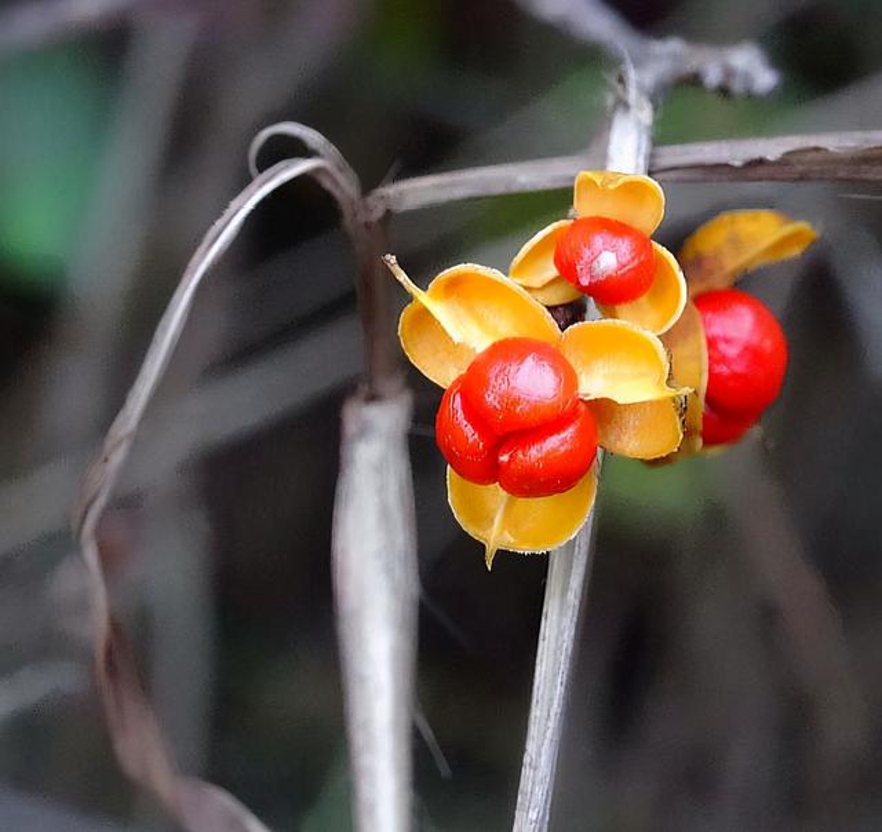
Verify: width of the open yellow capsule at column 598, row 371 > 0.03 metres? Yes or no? No
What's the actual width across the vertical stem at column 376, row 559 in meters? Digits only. 0.004
